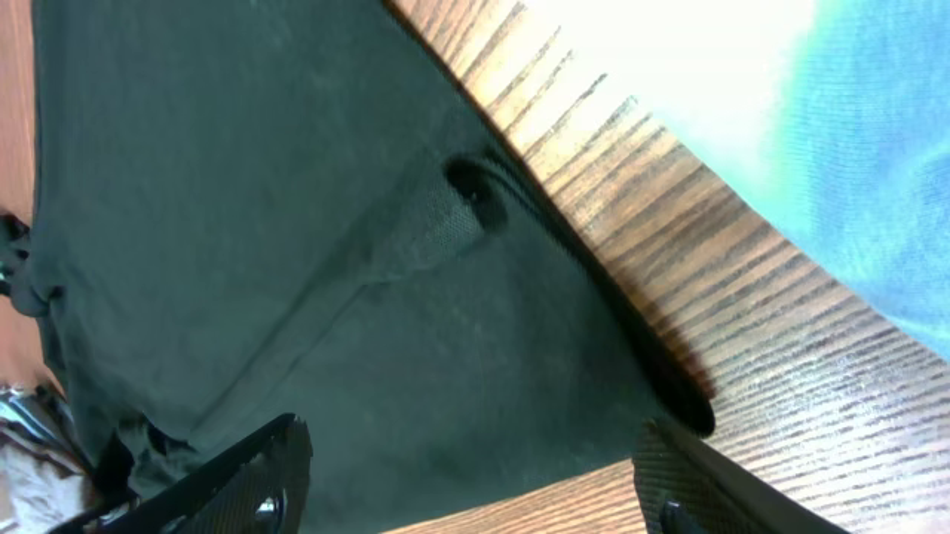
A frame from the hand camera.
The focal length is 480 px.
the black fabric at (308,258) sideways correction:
Left 0.07 m.
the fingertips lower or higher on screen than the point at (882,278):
Lower.
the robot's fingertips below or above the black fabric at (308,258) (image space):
Below.
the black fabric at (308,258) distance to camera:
0.21 m.
